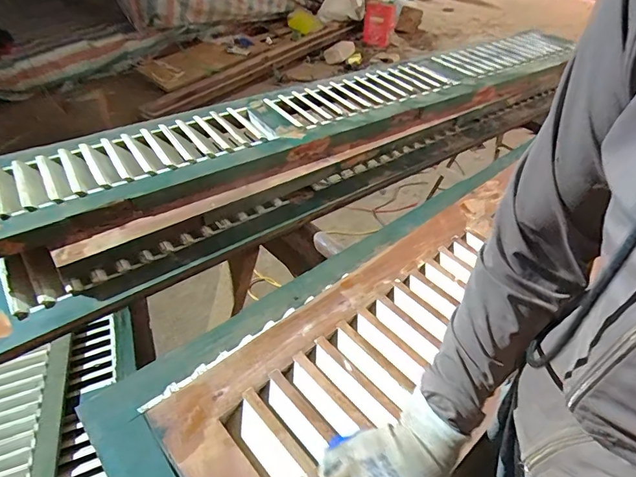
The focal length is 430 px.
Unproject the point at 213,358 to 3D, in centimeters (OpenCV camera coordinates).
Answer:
(-15.0, 17.4, 62.3)

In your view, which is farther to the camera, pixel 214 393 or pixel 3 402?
pixel 3 402

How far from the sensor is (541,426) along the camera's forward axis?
342mm

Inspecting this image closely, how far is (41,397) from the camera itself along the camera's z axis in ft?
3.85

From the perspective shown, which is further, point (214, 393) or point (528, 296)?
point (214, 393)

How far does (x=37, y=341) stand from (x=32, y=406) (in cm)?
65.1

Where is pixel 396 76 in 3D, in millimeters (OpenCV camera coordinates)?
(227, -469, 1225)

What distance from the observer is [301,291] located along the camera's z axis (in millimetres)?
721

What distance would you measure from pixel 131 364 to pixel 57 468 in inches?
12.53

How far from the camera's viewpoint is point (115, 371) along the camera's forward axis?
1.28 meters

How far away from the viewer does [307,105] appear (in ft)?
3.71

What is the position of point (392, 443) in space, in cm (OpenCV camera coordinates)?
(7.1, 19.3, 40.0)

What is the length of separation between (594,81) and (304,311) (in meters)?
0.46

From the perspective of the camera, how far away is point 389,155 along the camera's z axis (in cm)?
104.1

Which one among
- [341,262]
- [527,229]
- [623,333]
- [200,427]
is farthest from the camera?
[341,262]

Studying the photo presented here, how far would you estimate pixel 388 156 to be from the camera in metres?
1.04

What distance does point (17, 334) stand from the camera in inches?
26.10

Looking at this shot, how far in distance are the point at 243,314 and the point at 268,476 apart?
260 millimetres

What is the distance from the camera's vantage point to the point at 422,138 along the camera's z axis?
3.545 feet

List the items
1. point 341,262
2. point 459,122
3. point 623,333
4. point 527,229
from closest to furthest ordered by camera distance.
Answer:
point 623,333 < point 527,229 < point 341,262 < point 459,122

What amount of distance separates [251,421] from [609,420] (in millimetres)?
386

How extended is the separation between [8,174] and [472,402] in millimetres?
850

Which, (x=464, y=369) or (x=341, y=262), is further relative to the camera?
(x=341, y=262)
